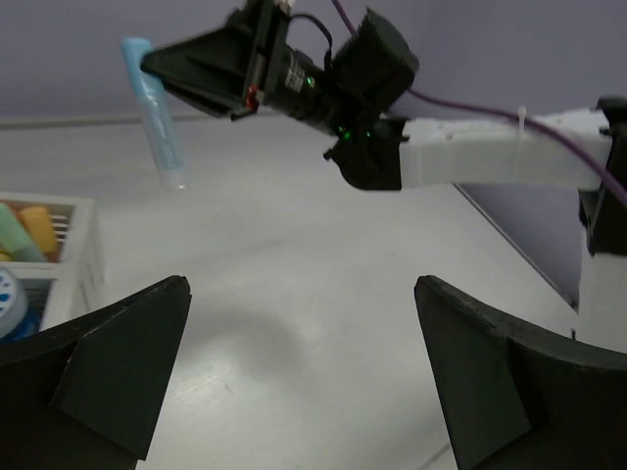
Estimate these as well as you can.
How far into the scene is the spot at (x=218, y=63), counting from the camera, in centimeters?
30.9 cm
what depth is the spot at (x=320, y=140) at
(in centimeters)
84.9 cm
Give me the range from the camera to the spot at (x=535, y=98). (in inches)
30.9 in
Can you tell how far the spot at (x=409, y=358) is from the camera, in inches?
22.0 in
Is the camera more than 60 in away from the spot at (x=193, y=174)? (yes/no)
no
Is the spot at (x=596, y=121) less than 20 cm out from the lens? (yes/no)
no
